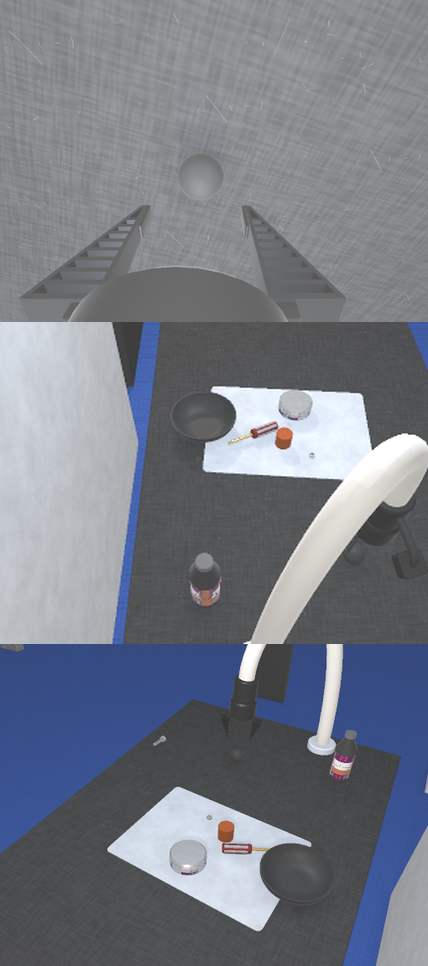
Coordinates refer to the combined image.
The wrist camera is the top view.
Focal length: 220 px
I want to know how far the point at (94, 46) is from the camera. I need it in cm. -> 17.8 cm
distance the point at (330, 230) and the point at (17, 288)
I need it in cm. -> 42.9 cm
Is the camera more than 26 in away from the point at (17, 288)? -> nope
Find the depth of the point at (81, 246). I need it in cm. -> 27.5 cm
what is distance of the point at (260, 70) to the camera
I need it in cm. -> 18.3 cm
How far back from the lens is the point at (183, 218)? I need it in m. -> 0.252 m
